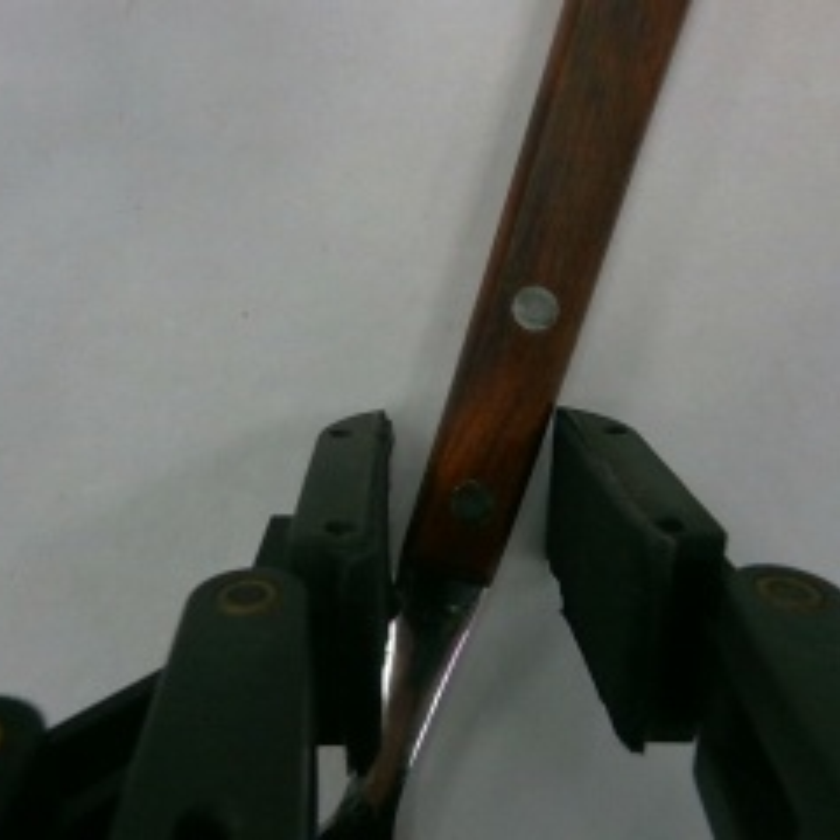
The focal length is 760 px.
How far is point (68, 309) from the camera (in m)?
0.108
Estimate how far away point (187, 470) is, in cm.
10.9
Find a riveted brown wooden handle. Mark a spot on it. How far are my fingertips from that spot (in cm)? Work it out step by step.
Where the fingertips would meet: at (473, 471), depth ≈ 11.4 cm
Riveted brown wooden handle: at (617, 33), depth ≈ 9.7 cm
Ahead = object depth - fingertip depth = 9.7 - 11.4 = -1.7 cm
Right of the fingertips ≈ 1.7 cm
Down from the fingertips ≈ -5.7 cm
Distance = √(ahead² + right² + down²) = √((-1.7)² + 1.7² + (-5.7)²) = 6.2 cm
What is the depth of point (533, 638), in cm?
11.1
